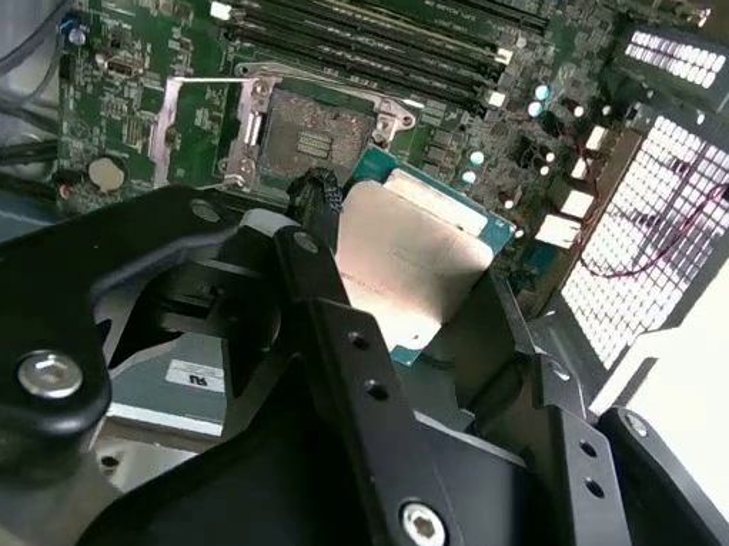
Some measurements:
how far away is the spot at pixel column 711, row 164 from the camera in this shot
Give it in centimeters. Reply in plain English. Somewhere near 24.1 centimetres.
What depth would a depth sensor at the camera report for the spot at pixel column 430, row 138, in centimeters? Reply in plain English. Roughly 33.1 centimetres from the viewpoint.
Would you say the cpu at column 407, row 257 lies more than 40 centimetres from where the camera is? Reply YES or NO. NO.
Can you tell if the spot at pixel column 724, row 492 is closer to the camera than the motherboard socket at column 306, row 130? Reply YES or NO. NO.
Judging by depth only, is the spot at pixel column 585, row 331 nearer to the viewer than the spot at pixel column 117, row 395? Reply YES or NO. NO.
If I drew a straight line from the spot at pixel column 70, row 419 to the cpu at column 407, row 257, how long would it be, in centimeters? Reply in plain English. About 10.4 centimetres apart.
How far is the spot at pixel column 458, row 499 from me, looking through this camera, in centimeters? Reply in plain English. Around 8.0 centimetres.
